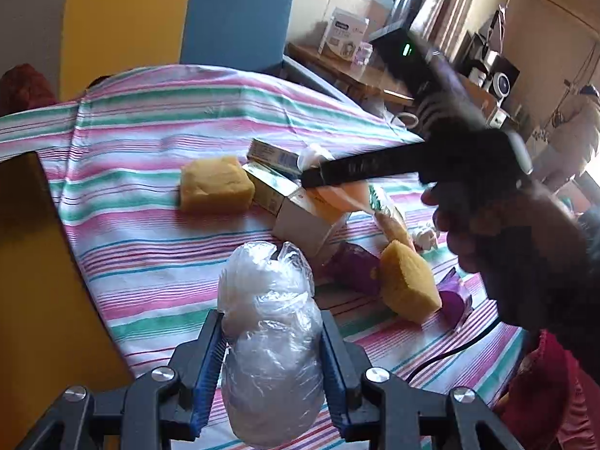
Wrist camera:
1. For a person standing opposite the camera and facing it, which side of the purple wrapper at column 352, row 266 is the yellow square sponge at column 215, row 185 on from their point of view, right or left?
Right.
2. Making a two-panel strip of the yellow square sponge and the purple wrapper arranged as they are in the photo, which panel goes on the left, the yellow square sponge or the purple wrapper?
The yellow square sponge.
